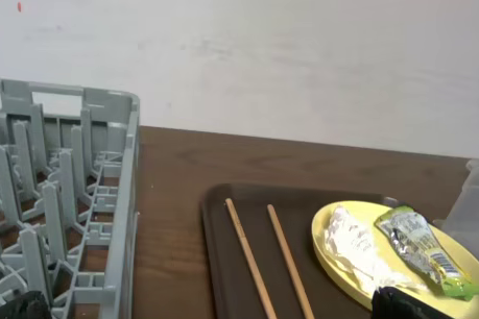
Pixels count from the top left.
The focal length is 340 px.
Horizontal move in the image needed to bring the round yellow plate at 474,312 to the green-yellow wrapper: left.
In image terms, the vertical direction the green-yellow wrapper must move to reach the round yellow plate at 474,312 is down.
